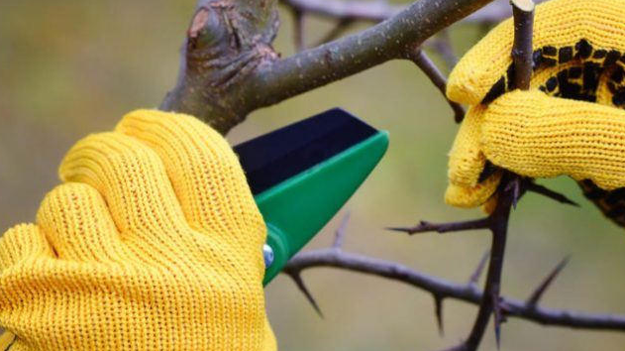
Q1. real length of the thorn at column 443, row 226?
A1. In the real world, the longest dimension of the thorn at column 443, row 226 is about 3.5 cm.

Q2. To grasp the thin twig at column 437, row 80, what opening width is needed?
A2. The span of the thin twig at column 437, row 80 from edge to edge is 0.5 cm.

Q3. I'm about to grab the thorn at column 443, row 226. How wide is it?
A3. The physical width of the thorn at column 443, row 226 comes out to 0.4 cm.

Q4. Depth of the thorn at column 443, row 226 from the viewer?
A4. From where the picture was taken, the thorn at column 443, row 226 is about 44.4 cm away.

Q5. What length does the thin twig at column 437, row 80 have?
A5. The overall length of the thin twig at column 437, row 80 works out to 3.0 cm.

